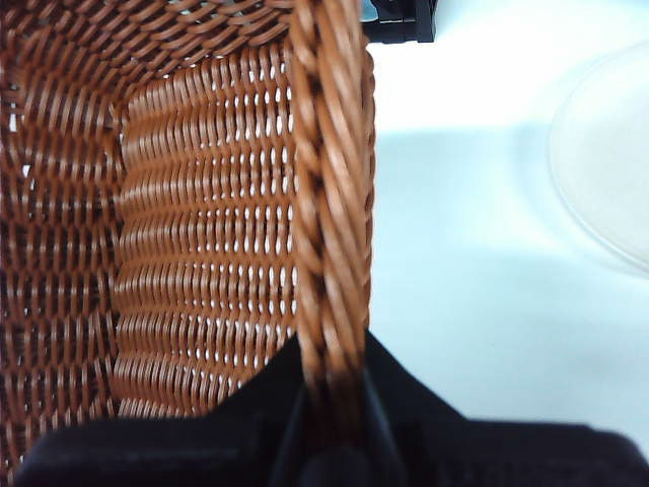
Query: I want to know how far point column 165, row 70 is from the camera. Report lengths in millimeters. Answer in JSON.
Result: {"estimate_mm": 226}
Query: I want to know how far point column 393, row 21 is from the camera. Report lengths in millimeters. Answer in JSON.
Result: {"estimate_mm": 441}
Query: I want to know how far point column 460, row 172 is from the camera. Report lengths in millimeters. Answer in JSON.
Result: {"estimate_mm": 381}
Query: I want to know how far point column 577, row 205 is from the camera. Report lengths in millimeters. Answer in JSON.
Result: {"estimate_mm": 338}
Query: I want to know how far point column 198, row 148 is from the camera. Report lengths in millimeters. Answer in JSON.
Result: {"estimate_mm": 219}
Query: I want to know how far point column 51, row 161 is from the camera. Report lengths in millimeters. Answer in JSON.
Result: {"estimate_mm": 233}
